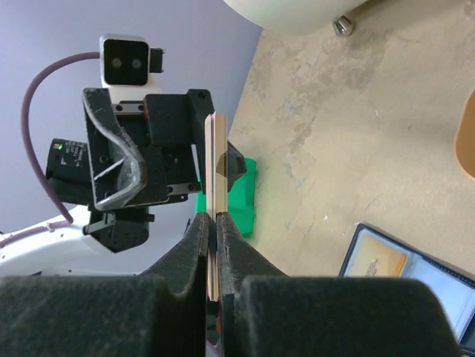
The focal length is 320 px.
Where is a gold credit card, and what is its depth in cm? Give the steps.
Position in the image: (380, 260)
Edge pixels: (354, 253), (401, 271)
Apparent size = sqrt((401 - 354)^2 + (271 - 253)^2) = 50 px
True size: about 5.6 cm
Depth = focal length * true size / apparent size = 320 * 5.6 / 50 = 35.8 cm
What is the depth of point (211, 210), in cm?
13.9
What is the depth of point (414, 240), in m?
0.329
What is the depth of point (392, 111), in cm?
38.3
